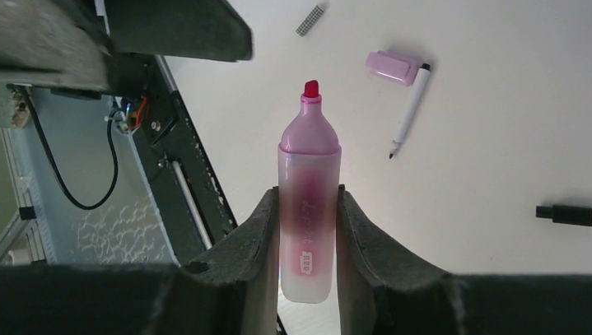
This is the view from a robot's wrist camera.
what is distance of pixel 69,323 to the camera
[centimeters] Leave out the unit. 3.3
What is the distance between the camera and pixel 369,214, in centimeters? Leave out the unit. 33.6
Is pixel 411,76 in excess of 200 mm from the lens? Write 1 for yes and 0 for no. 1
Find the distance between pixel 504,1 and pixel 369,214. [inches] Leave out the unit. 8.3
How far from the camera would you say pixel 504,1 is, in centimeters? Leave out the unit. 26.6
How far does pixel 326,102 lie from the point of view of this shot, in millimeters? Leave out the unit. 362
